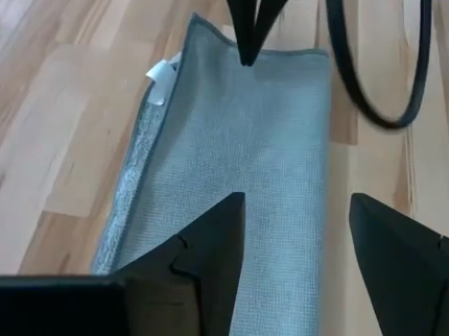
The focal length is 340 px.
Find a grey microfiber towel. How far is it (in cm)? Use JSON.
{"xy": [236, 137], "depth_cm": 27.0}
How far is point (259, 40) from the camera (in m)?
0.254
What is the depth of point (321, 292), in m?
0.232
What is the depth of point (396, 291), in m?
0.076
